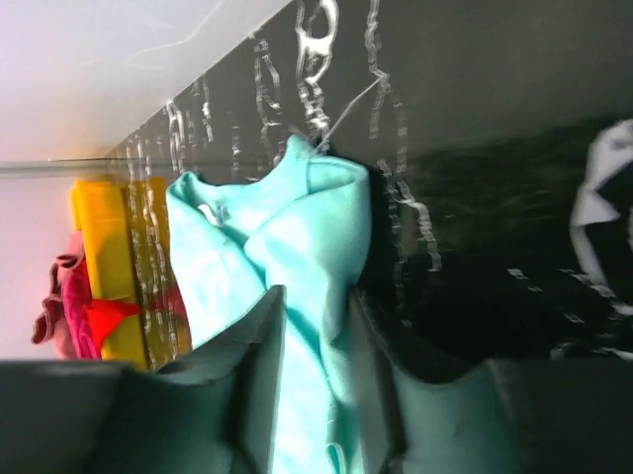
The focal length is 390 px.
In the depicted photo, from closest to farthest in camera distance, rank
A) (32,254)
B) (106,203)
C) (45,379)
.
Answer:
(45,379) < (106,203) < (32,254)

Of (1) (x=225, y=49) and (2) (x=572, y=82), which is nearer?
(2) (x=572, y=82)

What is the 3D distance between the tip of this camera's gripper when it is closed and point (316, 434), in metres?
0.07

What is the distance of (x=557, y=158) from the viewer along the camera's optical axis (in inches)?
3.43

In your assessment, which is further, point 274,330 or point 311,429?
point 311,429

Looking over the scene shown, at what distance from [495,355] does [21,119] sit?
44.2 centimetres

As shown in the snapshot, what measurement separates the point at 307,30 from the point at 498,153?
3.96 inches

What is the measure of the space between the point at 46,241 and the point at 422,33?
0.85 m

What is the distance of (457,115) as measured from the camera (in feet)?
0.35

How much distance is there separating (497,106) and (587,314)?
5.4 centimetres

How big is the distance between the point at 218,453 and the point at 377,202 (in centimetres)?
9.6

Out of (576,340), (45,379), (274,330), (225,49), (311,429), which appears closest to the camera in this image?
(45,379)

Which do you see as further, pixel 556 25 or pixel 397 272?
pixel 397 272

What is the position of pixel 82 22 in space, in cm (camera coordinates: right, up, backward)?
(-10.6, 9.8, -17.1)

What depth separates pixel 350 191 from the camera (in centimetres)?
13.8

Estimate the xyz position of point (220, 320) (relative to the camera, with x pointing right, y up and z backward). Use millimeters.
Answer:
(-65, -51, -251)

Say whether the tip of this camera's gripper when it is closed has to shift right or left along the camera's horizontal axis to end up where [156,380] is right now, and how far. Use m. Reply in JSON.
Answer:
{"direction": "left", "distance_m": 0.016}

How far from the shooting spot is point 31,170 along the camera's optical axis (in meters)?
0.71

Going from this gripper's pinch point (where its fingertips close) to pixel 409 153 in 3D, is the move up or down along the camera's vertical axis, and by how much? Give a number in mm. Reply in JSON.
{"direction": "up", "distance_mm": 47}

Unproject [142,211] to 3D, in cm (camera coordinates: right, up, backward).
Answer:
(-22.9, 3.8, -49.7)

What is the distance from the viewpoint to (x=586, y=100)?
0.265ft

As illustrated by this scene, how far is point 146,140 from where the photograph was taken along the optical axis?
16.49 inches

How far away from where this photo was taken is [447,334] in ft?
0.39

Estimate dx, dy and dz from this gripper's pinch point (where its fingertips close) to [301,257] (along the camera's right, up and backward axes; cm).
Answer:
(-0.6, 1.3, -0.9)

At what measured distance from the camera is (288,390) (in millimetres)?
183

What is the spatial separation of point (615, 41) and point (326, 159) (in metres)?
0.10

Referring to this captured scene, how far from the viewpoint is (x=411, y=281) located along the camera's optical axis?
0.13 m
